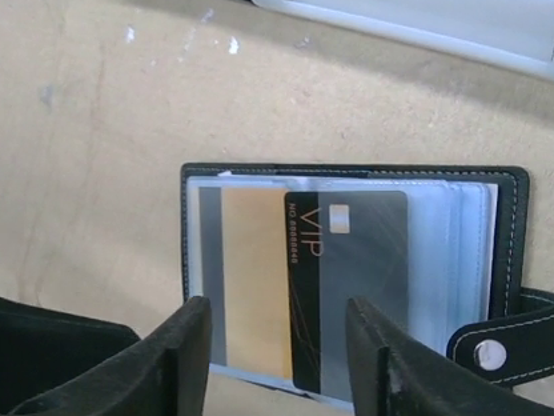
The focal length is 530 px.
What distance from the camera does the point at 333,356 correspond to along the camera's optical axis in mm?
211

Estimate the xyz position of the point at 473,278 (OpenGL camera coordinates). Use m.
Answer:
(0.067, -0.024, -0.177)

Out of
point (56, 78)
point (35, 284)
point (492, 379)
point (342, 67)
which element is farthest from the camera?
point (35, 284)

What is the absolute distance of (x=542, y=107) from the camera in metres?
0.17

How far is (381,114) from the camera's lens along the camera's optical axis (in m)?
0.20

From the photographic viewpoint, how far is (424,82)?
0.19 m

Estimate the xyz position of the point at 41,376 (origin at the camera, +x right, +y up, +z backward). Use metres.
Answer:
(-0.079, -0.057, -0.172)

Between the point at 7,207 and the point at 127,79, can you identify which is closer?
the point at 127,79

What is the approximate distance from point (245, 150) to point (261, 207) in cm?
3.1

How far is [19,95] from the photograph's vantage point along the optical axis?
0.35 m

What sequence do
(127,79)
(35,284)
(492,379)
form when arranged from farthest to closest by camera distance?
1. (35,284)
2. (127,79)
3. (492,379)

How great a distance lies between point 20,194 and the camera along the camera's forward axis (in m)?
0.36

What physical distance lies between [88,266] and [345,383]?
187 millimetres

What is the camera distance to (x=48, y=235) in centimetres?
34.3

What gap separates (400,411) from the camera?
79 mm

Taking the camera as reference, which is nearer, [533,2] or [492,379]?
[533,2]

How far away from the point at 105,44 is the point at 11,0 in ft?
0.33

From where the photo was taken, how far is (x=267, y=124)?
0.23 metres

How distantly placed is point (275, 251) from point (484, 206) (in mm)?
89

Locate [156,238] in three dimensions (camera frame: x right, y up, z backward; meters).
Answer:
(-0.065, -0.016, -0.282)

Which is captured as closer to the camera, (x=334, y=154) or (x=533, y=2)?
(x=533, y=2)

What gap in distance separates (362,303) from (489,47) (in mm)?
80

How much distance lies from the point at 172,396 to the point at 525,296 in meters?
0.13
